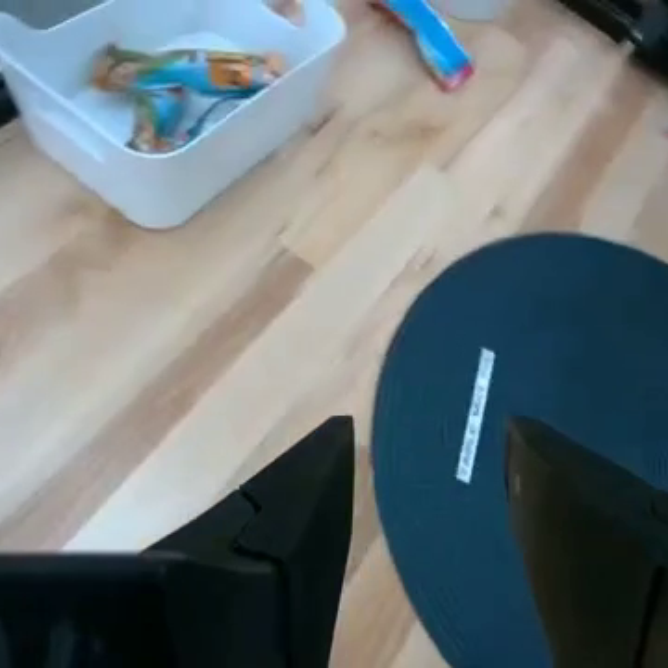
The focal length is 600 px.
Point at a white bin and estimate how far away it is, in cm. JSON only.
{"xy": [158, 186], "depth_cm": 35.2}
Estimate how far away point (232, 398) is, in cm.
36.4
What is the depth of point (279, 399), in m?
0.371
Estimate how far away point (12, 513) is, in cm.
30.5
